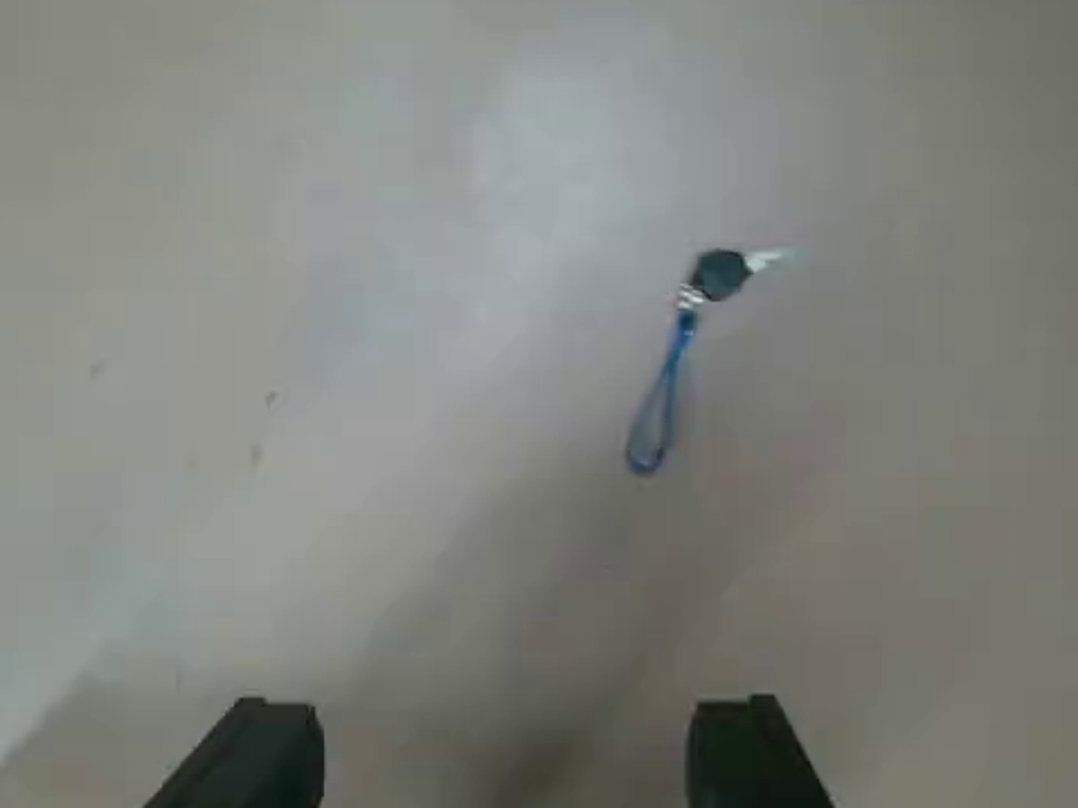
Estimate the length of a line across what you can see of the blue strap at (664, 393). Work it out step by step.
Actual size ≈ 9.9 cm
Edge pixels: (638, 474), (692, 312)
Size in pixels = √((692 − 638)² + (474 − 312)²) = 171 px
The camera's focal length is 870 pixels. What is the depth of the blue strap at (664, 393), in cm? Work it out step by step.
Distance from the camera = focal length × actual size ÷ size in pixels = 870 × 9.9 ÷ 171 = 50.4 cm
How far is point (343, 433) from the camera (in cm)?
51.0
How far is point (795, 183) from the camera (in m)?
0.487
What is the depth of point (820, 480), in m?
0.516
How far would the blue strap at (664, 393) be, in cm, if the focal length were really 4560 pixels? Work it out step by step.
Distance from the camera = focal length × actual size ÷ size in pixels = 4560 × 9.9 ÷ 171 = 264.0 cm
